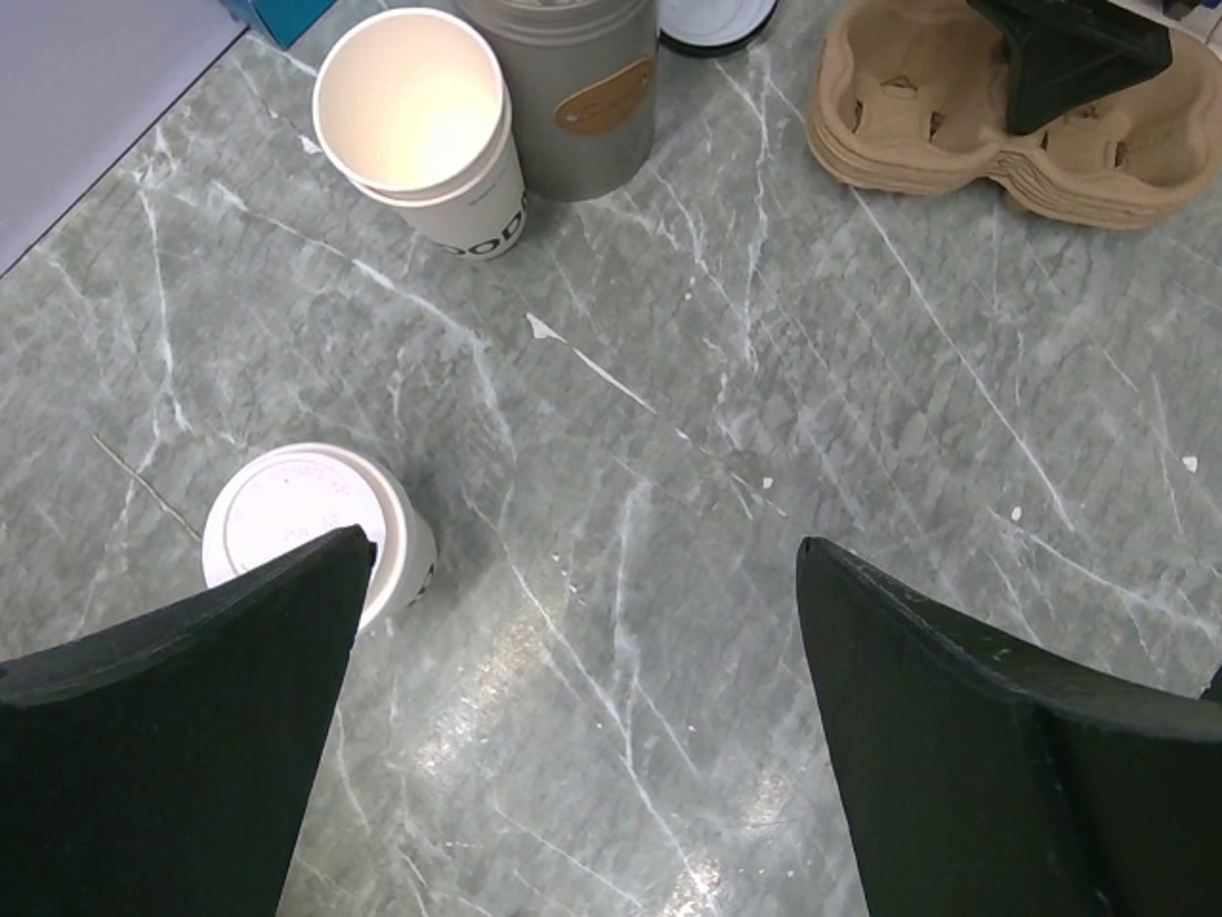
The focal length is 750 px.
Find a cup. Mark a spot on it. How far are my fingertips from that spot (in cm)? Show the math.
Where the fingertips would meet: at (578, 552), depth ≈ 14.9 cm
Cup: at (413, 113), depth ≈ 34.1 cm
Ahead = object depth − fingertip depth = 34.1 − 14.9 = 19.2 cm
Right of the fingertips ≈ -8.4 cm
Down from the fingertips ≈ -17.8 cm
Total distance = √(ahead² + right² + down²) = √(19.2² + (-8.4)² + (-17.8)²) = 27.5 cm
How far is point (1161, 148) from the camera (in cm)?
40.8
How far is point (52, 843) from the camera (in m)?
0.07
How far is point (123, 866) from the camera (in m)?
0.08
